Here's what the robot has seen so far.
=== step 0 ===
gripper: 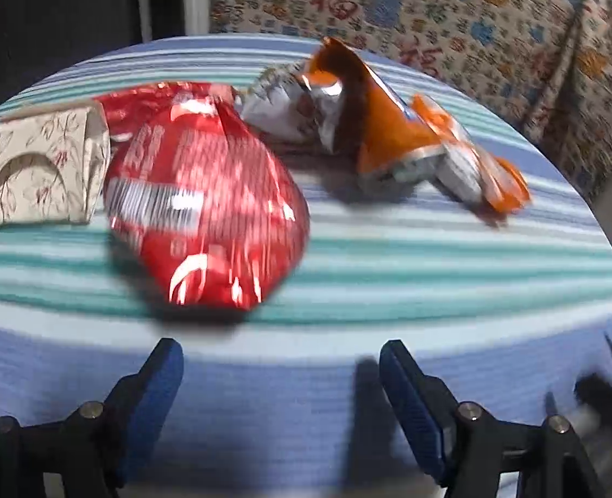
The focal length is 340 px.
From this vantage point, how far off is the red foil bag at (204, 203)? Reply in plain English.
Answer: 107 mm from the camera.
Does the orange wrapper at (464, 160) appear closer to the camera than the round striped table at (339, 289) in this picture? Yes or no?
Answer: no
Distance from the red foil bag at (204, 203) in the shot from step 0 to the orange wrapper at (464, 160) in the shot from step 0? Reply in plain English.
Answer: Around 149 mm.
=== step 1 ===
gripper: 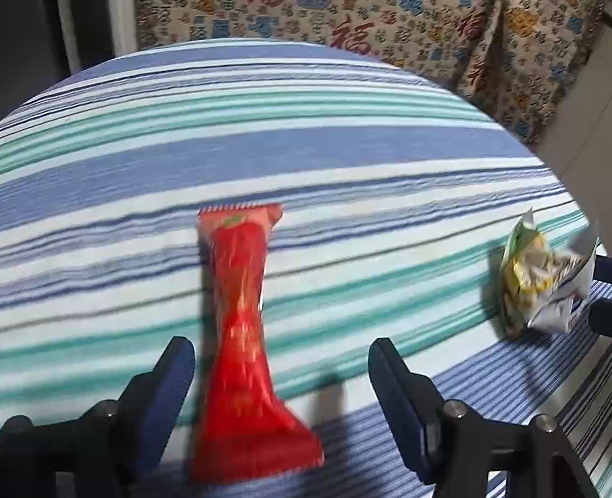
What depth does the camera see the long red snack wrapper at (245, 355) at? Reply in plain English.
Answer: Depth: 117 mm.
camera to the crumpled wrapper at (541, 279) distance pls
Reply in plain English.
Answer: Close to 164 mm.
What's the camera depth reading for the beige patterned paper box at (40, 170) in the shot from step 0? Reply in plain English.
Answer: I'd estimate 130 mm.
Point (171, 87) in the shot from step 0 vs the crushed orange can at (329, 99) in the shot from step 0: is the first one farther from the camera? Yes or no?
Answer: yes
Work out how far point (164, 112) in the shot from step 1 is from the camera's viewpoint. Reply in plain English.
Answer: About 243 mm.
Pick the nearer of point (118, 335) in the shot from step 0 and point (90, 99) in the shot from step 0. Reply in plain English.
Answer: Point (118, 335) in the shot from step 0, it seems.
